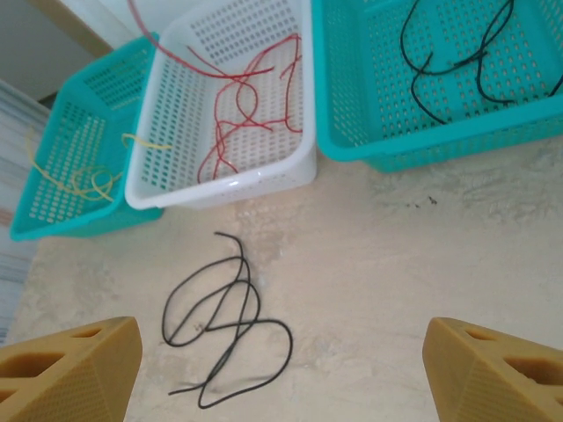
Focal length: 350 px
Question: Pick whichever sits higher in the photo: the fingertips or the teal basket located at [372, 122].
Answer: the teal basket located at [372, 122]

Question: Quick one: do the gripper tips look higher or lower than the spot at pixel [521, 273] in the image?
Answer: lower

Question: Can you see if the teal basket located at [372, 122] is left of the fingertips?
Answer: no

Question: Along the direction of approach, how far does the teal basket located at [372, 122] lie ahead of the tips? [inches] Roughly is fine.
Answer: 14 inches

